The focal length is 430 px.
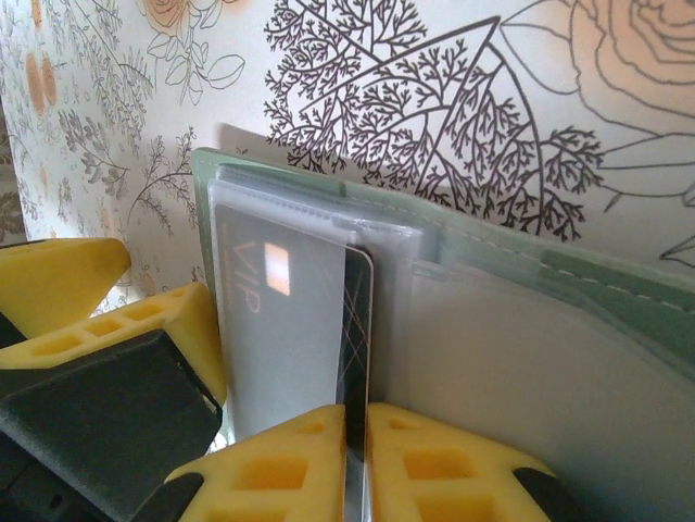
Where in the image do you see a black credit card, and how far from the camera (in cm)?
(356, 326), 9.2 cm

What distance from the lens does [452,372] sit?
80 mm

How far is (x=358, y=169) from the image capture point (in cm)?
9.1

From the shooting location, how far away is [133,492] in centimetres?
10.6

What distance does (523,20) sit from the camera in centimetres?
6.2

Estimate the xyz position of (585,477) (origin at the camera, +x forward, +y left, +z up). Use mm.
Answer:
(67, -38, -35)

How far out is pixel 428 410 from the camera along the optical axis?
0.09 metres

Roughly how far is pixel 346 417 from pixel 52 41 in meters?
0.27

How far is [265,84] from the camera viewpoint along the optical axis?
108mm

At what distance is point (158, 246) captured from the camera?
180 millimetres

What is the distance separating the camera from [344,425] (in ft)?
0.28

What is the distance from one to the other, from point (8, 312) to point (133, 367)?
12.2 cm

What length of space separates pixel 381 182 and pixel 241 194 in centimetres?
4.2

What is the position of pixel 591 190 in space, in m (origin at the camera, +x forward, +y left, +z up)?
(0.060, -0.034, 0.010)

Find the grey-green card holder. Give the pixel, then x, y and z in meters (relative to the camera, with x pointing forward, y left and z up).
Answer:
(565,277), at (0.063, -0.032, -0.003)

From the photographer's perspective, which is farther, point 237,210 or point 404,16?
point 237,210

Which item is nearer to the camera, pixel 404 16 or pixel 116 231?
pixel 404 16

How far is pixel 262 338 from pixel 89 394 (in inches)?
1.66

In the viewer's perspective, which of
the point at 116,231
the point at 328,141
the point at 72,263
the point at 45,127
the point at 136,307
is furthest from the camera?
the point at 45,127
